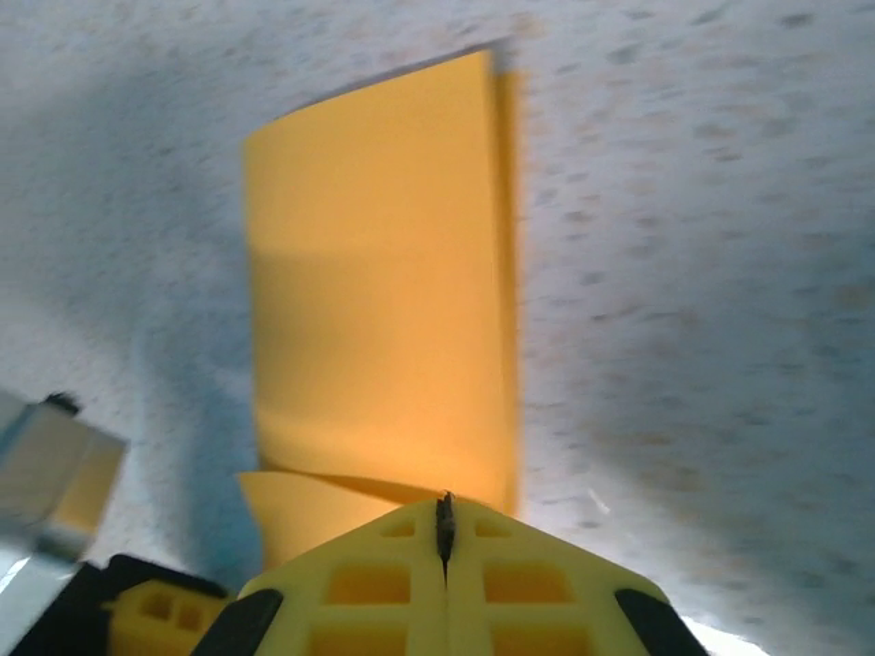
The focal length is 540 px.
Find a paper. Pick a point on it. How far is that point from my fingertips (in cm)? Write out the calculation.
Where the fingertips would meet: pixel (447, 532), depth: about 9.3 cm
Paper: pixel (380, 185), depth: about 13.9 cm
Ahead = object depth - fingertip depth = 13.9 - 9.3 = 4.6 cm
Right of the fingertips: about -1.7 cm
Down from the fingertips: about -7.3 cm
Distance = sqrt(ahead^2 + right^2 + down^2) = sqrt(4.6^2 + (-1.7)^2 + (-7.3)^2) = 8.8 cm
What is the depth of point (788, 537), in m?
0.088
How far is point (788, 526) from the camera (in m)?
0.088
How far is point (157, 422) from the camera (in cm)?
23.3
